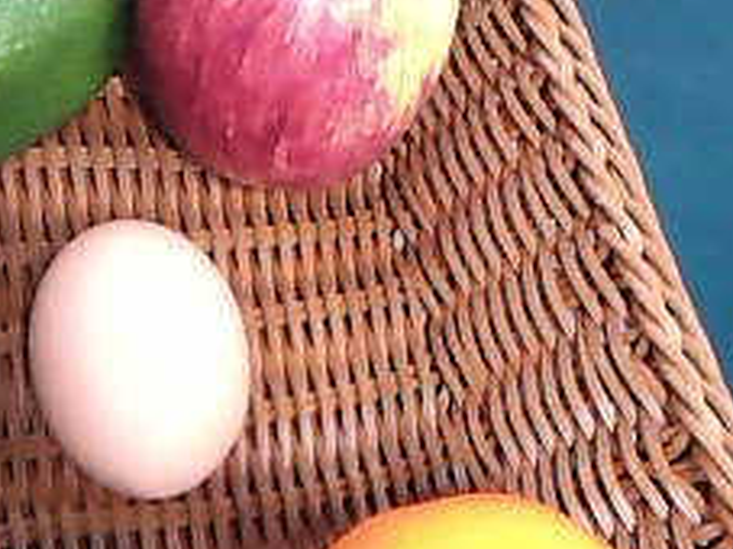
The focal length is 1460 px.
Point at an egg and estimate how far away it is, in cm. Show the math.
Position in the image: (143, 363)
Edges: (138, 221), (138, 495)
Size in pixels = 495 − 221 = 274 px
Actual size ≈ 5.7 cm
Distance = focal length × actual size / size in pixels = 1460 × 5.7 / 274 = 30.4 cm
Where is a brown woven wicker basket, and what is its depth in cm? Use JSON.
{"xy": [473, 318], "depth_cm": 33.8}
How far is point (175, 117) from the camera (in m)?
0.328
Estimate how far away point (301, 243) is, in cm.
35.0
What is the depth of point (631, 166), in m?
0.320
